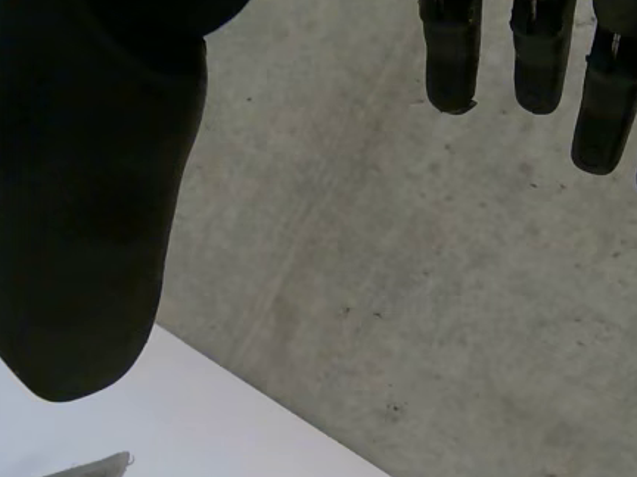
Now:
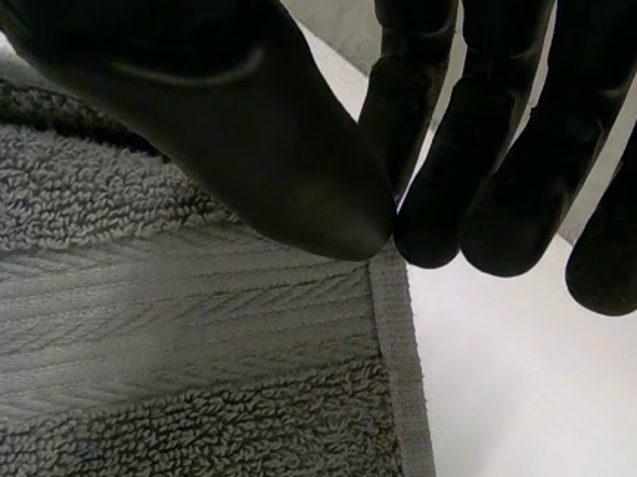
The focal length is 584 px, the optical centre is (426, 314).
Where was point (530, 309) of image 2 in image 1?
out of view
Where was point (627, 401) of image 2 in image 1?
out of view
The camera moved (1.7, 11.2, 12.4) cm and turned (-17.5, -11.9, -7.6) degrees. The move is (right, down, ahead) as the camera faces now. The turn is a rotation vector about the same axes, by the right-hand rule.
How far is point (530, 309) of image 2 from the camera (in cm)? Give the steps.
In image 1: out of view, so can't triangulate
Depth by eye ≈ 47.5 cm
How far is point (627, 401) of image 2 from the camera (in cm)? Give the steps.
In image 1: out of view, so can't triangulate
Depth by eye ≈ 47.2 cm
